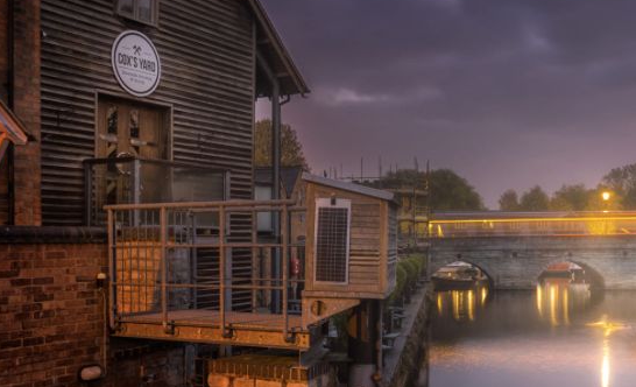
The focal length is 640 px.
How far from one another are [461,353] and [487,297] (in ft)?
55.2

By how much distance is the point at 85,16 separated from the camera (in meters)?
10.1

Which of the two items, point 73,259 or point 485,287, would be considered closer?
point 73,259

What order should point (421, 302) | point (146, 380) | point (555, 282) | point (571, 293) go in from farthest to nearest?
point (555, 282) > point (571, 293) > point (421, 302) > point (146, 380)

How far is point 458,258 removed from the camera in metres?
43.3

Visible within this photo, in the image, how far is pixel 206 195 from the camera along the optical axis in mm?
10871

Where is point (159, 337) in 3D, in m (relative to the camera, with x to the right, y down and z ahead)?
(-1.68, 1.53, 6.91)

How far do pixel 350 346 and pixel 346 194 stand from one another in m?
2.21

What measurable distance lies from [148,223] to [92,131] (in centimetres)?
174

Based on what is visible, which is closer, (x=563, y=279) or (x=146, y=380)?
(x=146, y=380)

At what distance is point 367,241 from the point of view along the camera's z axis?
6.39 m

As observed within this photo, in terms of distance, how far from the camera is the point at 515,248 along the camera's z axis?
1687 inches

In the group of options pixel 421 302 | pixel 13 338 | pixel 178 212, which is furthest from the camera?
pixel 421 302

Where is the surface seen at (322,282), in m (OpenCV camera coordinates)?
(0.05, 0.90, 6.45)

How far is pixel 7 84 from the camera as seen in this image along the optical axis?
349 inches

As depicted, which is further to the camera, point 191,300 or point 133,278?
point 191,300

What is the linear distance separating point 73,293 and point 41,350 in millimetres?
651

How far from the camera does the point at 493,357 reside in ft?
78.4

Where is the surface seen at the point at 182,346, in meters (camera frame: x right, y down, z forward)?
(-1.70, 1.93, 8.20)

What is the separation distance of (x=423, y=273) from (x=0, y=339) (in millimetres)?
34868

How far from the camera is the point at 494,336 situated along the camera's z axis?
27.7 metres

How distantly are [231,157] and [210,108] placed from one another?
1020 millimetres

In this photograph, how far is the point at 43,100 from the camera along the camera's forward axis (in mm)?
9418
